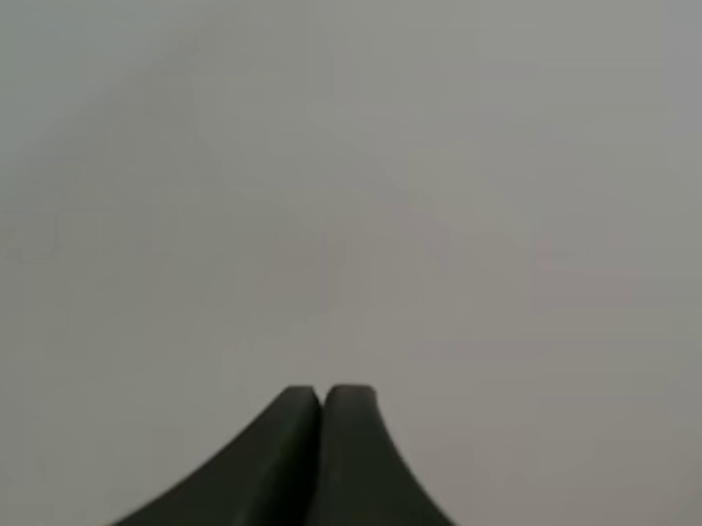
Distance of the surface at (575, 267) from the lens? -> It's about 25.0 centimeters away.
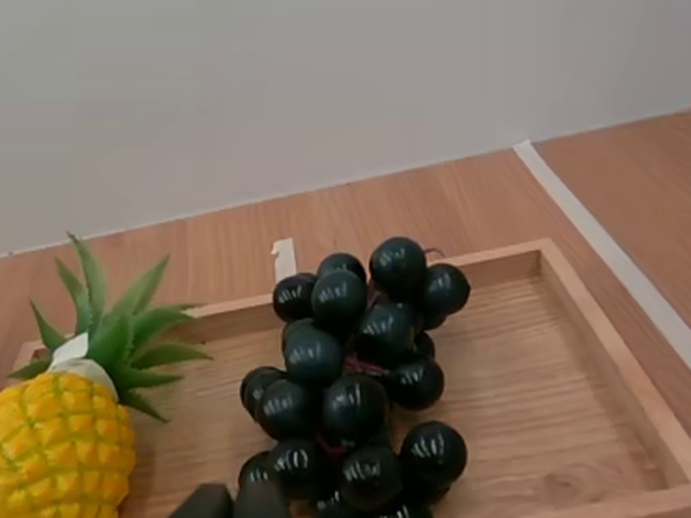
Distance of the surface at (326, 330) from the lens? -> It's about 26.9 centimeters away.
